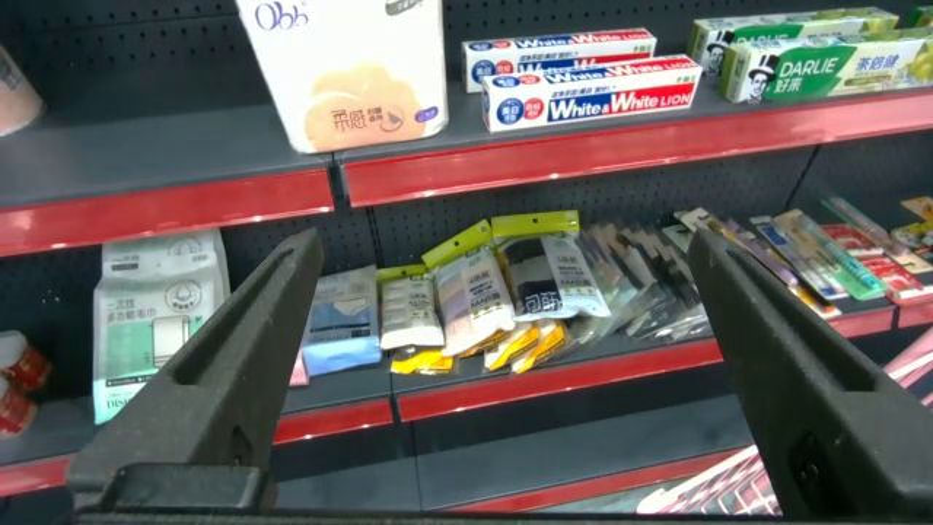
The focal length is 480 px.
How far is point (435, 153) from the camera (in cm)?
44.8
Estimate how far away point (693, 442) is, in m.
1.044
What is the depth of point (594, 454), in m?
1.040
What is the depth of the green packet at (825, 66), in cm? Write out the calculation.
True size: about 5.8 cm
Endpoints: (824, 39), (828, 95)
Size in the image = sqrt((828 - 824)^2 + (95 - 39)^2) = 56 px
Distance = focal length * true size / size in the image = 480 * 5.8 / 56 = 49.7 cm
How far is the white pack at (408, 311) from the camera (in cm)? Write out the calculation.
True size: about 8.7 cm
Endpoints: (382, 314), (434, 310)
Size in the image = sqrt((434 - 382)^2 + (314 - 310)^2) = 52 px
Distance = focal length * true size / size in the image = 480 * 8.7 / 52 = 80.3 cm
